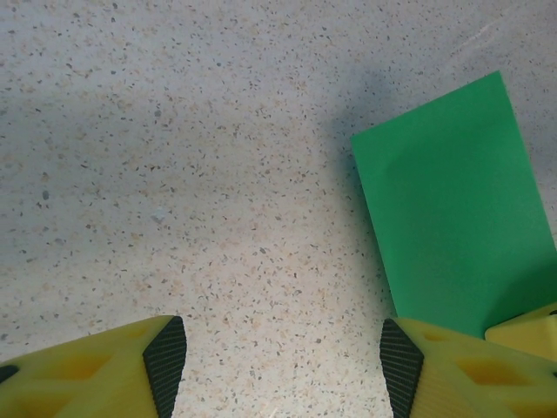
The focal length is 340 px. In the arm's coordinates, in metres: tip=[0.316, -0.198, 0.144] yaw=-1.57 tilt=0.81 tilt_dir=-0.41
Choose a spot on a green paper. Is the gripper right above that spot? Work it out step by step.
Green paper: pixel (466, 247)
Going straight down, the gripper lands at: (201, 312)
Gap right in the picture ≈ 0.139 m
Gap up in the picture ≈ 0.038 m
Picture right, in the arm's axes = (cos(yaw), sin(yaw)) = (cos(-1.57), sin(-1.57)) = (0.001, -1.000)
Picture up, in the arm's axes = (-sin(yaw), cos(yaw)) = (1.000, 0.001)
Move = gap right × picture right + gap up × picture up = 0.139 × (0.001, -1.000) + 0.038 × (1.000, 0.001) = (0.038, -0.139) m
Goal = tip + move = (0.316, -0.198) + (0.038, -0.139) = (0.354, -0.337) m
Distance to move = √(0.038² + (-0.139)²) = 0.144 m
Lined up (within 0.02 m)? 0.144 ≥ 0.02, so no
